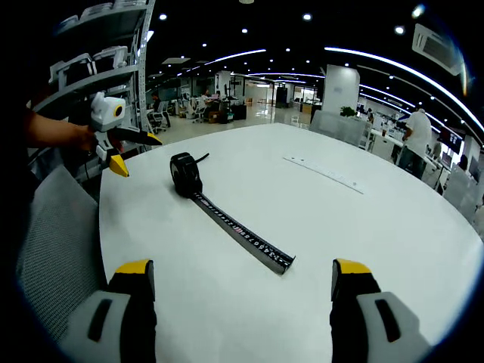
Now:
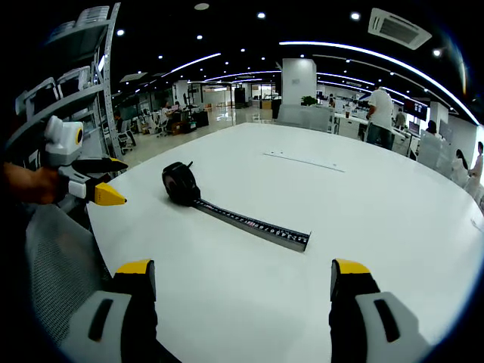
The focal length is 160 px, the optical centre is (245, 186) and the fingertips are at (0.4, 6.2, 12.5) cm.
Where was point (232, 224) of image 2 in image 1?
[221, 226]
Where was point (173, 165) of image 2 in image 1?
[180, 155]
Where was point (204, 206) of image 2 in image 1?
[201, 201]
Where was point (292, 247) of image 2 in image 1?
[271, 267]
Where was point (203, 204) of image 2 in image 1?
[200, 198]
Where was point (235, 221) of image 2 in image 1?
[224, 223]
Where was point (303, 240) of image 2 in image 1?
[284, 263]
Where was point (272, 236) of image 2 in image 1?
[255, 249]
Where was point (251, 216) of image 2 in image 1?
[243, 222]
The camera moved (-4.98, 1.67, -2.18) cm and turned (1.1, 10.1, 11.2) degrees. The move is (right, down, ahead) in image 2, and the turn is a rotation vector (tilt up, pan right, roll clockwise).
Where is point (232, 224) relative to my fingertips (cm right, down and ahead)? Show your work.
In image 1: (221, 226)
Lens distortion: small
With the camera's turn undone = (221, 226) rotated by (-1.1, -10.1, -11.2) degrees = (200, 238)
Parallax in x = 200 - 232 = -32 px
Pixels from centre = 200 - 245 = -45 px
Depth = (focal length * move right - pixels from centre * move ahead) / parallax = (160 * (-4.98) - (-45) * (-2.18)) / (-32) = (-796.8 - 98.1) / (-32) = -894.9 / (-32) = 28.0 cm
Right of the camera: about -2.3 cm
Down from the camera: about 6.9 cm
Offset = (right, down, depth) - fingertips = (-2.3, 6.9, 28.0) - (0.4, 6.2, 12.5) = (-2.7, 0.7, 15.5) cm
Between the fingers? no
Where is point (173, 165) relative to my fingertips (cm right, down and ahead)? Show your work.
In image 1: (180, 155)
Lens distortion: small
With the camera's turn undone = (180, 155) rotated by (-1.1, -10.1, -11.2) degrees = (139, 173)
Parallax in x = 139 - 173 = -34 px
Pixels from centre = 139 - 245 = -106 px
Depth = (focal length * move right - pixels from centre * move ahead) / parallax = (160 * (-4.98) - (-106) * (-2.18)) / (-34) = (-796.8 - 231.08) / (-34) = -1027.88 / (-34) = 30.2 cm
Right of the camera: about -14.7 cm
Down from the camera: about -4.2 cm
Offset = (right, down, depth) - fingertips = (-14.7, -4.2, 30.2) - (0.4, 6.2, 12.5) = (-15.1, -10.4, 17.7) cm
Between the fingers? no
